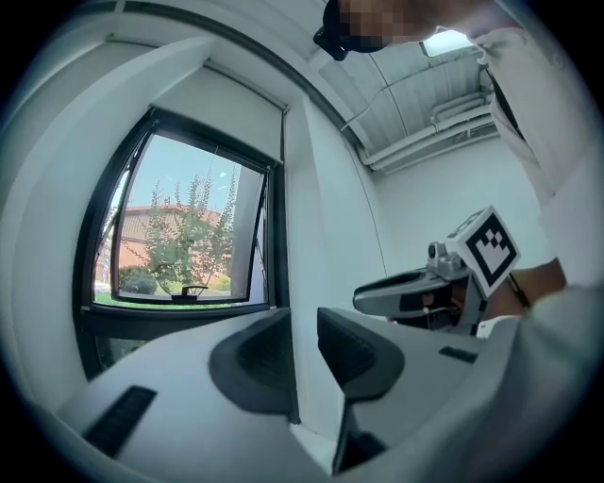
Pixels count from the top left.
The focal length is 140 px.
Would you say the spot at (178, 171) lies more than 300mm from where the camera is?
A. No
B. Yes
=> B.
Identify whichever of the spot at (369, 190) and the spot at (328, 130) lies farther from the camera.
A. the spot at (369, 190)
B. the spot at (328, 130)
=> A.
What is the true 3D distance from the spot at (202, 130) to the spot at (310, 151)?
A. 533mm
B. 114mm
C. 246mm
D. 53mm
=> A.
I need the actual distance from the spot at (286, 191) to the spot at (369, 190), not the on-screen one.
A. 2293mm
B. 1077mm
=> B.
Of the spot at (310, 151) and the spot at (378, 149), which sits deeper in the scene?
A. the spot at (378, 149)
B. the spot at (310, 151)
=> A.
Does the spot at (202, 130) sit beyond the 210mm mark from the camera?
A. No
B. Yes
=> B.
